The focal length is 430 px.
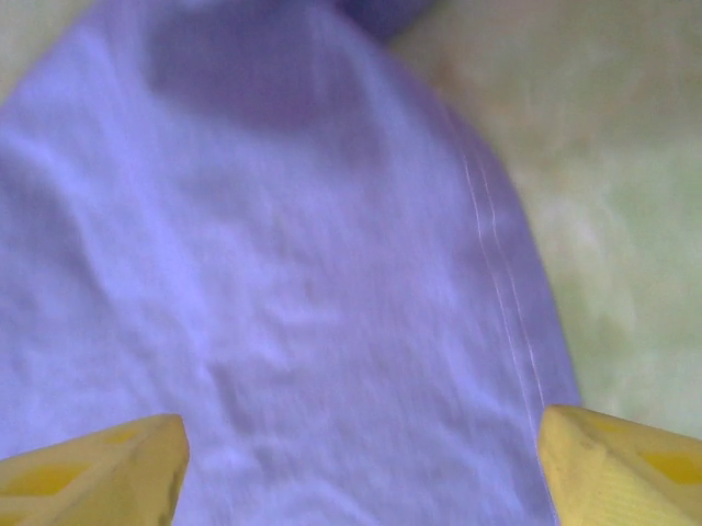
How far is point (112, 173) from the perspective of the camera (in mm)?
177

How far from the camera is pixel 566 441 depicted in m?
0.082

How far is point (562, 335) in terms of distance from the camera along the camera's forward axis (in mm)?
164

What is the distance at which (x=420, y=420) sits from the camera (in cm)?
17.8

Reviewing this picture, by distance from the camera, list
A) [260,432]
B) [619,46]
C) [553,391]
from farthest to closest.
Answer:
[260,432]
[553,391]
[619,46]

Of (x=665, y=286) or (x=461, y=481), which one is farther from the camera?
(x=461, y=481)

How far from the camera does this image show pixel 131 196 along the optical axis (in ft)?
0.585

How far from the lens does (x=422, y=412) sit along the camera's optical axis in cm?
17.8

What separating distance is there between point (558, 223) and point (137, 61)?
0.569 feet

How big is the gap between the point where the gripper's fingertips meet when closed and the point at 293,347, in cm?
9.2

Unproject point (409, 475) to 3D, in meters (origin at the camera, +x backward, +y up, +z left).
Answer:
(-0.183, -0.091, -0.024)

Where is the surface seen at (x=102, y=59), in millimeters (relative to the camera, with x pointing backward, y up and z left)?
(-169, 82, 101)

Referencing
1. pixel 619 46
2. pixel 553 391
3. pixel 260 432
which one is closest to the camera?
pixel 619 46

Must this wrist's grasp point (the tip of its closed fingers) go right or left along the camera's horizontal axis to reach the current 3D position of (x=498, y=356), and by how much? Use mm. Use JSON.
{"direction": "right", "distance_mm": 56}

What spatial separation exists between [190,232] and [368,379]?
96 mm

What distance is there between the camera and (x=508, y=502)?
0.588 feet

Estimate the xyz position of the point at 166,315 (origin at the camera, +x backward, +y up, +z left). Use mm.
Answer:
(-186, -23, 82)

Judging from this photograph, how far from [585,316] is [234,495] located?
0.173 metres

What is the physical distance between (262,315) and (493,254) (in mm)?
96

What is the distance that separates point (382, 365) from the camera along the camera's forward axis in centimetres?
17.7

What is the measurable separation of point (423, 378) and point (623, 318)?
7.9cm

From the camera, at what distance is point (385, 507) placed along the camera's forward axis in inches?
7.38

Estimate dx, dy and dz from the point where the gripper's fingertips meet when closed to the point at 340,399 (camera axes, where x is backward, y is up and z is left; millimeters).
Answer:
(-89, -21, 8)

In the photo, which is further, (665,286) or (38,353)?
(38,353)

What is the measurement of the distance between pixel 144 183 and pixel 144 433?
0.126 m

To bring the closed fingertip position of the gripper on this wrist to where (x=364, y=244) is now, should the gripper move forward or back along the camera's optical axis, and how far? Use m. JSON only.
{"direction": "forward", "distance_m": 0.076}
